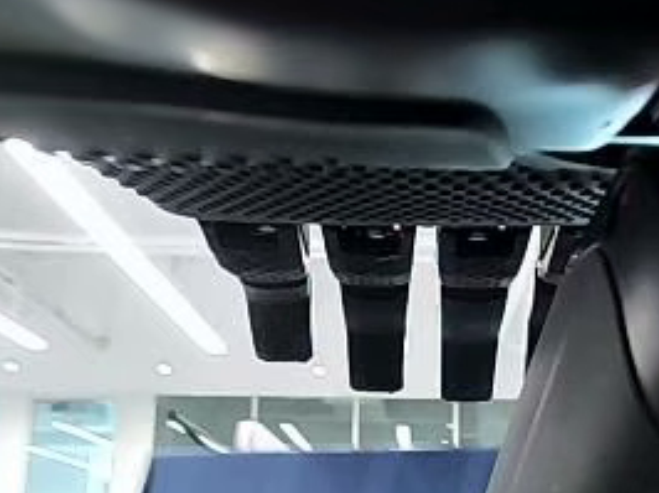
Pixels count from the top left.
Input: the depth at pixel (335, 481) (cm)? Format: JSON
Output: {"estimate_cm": 17.9}
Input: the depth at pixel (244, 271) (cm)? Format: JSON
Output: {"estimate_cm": 15.1}
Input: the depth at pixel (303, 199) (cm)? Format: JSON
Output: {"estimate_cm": 10.0}
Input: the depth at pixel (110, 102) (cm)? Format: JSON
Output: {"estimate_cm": 6.4}
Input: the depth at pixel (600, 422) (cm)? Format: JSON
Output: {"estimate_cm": 5.5}
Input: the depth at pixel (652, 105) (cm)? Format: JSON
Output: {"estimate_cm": 5.6}
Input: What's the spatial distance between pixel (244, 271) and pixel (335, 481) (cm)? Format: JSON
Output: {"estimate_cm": 6.2}
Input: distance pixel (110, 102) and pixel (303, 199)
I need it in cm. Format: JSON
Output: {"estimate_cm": 3.9}
